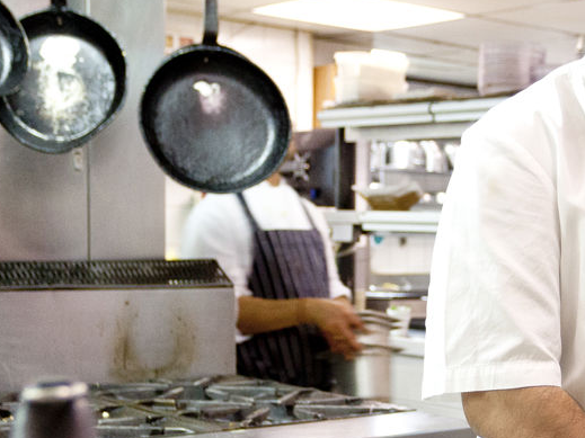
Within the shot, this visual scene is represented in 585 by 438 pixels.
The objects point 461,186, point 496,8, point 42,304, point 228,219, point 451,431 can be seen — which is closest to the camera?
point 461,186

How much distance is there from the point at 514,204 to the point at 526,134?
0.10m

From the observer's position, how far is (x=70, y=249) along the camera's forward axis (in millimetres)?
3036

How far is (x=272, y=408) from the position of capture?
248cm

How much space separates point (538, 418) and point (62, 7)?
75.3 inches

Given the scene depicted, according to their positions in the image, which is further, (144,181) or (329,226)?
(329,226)

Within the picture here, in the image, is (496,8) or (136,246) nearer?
(136,246)

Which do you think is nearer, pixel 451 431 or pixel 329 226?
pixel 451 431

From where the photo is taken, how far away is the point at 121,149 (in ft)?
10.2

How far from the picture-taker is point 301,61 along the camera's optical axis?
855 centimetres

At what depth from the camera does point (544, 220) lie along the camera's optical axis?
4.18 feet

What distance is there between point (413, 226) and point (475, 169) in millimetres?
2680

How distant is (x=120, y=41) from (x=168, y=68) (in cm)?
21

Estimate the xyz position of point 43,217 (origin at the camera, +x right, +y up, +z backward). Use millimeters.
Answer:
(-648, 1, -2992)

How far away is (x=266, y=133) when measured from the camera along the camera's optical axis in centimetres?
303

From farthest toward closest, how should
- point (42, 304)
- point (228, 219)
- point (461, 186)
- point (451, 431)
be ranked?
point (228, 219) > point (42, 304) > point (451, 431) > point (461, 186)

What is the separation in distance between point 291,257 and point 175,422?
4.77 feet

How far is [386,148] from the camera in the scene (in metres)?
7.54

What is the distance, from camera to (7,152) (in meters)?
2.93

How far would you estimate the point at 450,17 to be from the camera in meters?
7.63

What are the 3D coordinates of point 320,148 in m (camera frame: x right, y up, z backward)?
(0.15, 0.36, -5.79)

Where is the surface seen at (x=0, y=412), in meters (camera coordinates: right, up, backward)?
(-0.62, -0.41, -2.41)

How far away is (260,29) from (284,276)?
490 centimetres
